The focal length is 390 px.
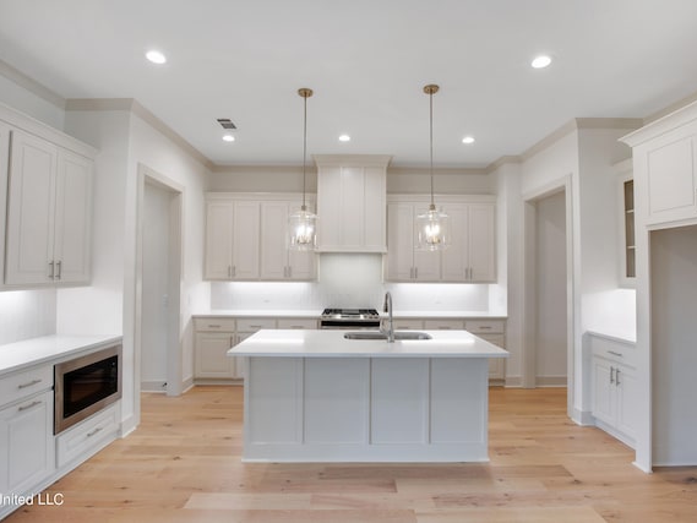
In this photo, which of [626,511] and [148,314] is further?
[148,314]

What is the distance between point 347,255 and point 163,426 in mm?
2953

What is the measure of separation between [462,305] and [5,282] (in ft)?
16.0

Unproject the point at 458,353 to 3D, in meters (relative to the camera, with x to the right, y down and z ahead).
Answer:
(0.74, 0.62, 2.64)

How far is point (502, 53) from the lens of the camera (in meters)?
2.66

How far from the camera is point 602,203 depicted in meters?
3.77

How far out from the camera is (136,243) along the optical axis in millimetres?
3541

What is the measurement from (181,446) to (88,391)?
0.85 meters

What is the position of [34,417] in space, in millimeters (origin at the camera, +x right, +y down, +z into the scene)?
(-1948, 966, 2449)

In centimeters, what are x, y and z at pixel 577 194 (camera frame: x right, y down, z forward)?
(223, -66, 382)

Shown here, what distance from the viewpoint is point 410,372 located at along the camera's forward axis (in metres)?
2.95

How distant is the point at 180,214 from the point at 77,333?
1.69 m

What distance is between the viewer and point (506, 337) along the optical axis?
494 centimetres

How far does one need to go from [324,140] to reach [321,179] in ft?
2.33

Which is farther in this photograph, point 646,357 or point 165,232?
point 165,232

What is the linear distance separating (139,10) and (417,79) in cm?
189

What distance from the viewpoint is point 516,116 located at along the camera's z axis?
375 centimetres

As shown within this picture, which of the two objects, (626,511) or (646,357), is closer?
(626,511)

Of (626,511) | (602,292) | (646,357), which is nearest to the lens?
(626,511)

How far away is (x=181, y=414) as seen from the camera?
13.0 ft

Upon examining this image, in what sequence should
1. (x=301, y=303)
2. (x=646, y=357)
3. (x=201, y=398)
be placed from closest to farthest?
1. (x=646, y=357)
2. (x=201, y=398)
3. (x=301, y=303)

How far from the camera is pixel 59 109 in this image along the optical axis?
131 inches

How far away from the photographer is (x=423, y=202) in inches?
208
